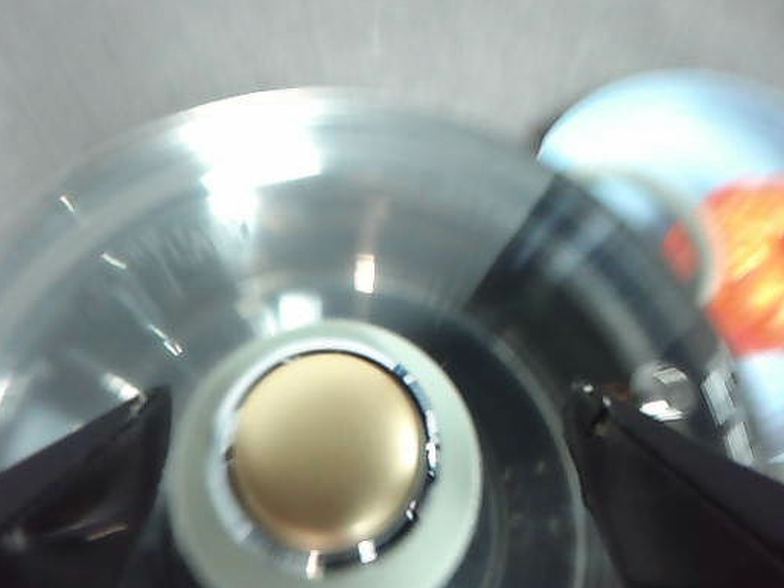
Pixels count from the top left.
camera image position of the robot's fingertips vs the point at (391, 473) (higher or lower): higher
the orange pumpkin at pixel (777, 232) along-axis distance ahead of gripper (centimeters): 18.7
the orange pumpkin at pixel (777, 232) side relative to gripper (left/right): right
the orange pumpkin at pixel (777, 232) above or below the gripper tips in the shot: above
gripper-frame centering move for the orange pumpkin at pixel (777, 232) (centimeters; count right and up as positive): 18.5, -2.5
